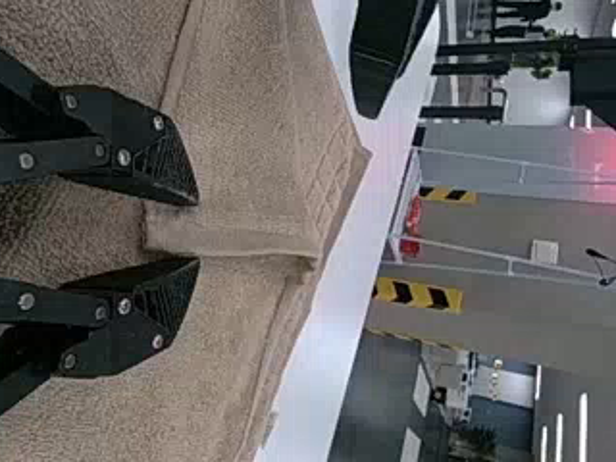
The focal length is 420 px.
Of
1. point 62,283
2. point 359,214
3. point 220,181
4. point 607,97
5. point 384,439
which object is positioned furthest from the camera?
point 384,439

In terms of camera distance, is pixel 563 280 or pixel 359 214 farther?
pixel 563 280

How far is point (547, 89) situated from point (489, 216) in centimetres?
688.8

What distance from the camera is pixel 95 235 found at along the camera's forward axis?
17.2 cm

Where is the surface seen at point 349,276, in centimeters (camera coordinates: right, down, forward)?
(4.7, 5.0, 46.5)

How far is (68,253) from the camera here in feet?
0.534

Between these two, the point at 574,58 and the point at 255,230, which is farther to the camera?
the point at 574,58

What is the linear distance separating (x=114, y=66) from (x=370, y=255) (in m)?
0.395

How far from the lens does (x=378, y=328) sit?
2775 mm

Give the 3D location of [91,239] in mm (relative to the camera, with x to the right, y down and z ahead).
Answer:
(-84, 3, 170)

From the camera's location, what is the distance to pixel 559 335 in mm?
1962

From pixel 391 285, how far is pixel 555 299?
2.577ft

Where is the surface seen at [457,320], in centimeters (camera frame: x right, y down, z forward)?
(80.6, 48.3, 219.6)

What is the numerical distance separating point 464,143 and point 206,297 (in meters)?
2.642

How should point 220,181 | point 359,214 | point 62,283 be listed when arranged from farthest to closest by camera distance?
1. point 359,214
2. point 220,181
3. point 62,283

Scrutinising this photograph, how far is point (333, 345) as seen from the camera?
445mm

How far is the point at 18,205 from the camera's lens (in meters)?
0.147

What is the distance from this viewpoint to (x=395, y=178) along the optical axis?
591mm

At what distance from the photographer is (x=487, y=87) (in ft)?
24.868

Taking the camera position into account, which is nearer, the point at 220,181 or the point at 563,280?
the point at 220,181

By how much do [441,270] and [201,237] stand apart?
205.0 centimetres

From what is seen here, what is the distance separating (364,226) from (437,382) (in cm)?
827.1

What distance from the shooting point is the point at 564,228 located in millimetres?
2034
